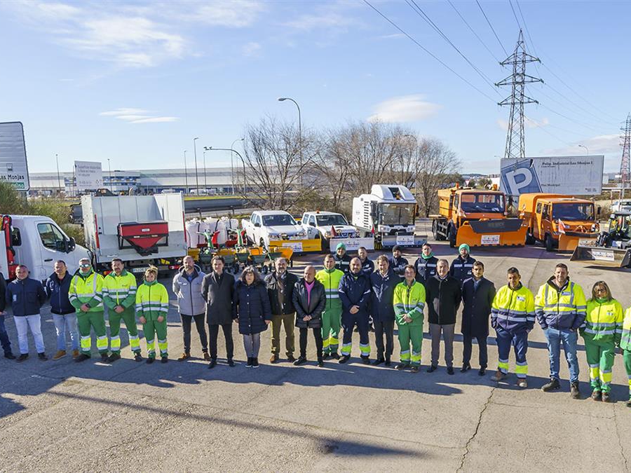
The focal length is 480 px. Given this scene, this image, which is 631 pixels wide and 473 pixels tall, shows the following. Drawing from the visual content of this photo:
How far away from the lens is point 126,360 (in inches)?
313

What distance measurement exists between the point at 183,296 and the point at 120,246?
786 cm

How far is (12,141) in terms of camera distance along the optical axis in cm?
2017

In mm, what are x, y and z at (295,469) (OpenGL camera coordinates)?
(-185, -2237, -4628)

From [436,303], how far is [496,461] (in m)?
2.48

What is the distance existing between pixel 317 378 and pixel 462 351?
2.60 m

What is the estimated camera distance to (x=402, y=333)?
6.93 m

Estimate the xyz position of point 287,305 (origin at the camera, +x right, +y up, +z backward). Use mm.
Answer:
(-409, -1053, -7339)

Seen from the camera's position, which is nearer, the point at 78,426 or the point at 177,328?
the point at 78,426

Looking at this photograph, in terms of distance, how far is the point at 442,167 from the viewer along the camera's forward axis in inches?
1789

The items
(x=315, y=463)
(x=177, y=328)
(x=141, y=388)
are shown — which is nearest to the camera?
(x=315, y=463)

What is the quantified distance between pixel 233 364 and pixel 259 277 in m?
1.40

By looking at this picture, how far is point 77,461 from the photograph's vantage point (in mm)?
5010

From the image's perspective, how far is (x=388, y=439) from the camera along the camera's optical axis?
509 cm

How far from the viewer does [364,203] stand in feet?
71.9

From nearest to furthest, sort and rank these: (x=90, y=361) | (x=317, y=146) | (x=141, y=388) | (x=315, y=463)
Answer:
(x=315, y=463)
(x=141, y=388)
(x=90, y=361)
(x=317, y=146)

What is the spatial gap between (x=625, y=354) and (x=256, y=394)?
458 cm

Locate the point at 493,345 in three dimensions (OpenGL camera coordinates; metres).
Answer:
(3.09, -1.88, -8.07)

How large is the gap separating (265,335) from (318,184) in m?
26.7

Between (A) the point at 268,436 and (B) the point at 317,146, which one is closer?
(A) the point at 268,436

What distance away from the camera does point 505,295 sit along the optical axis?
6.18m

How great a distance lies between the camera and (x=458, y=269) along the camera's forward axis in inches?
313

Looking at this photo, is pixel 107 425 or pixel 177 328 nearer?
pixel 107 425
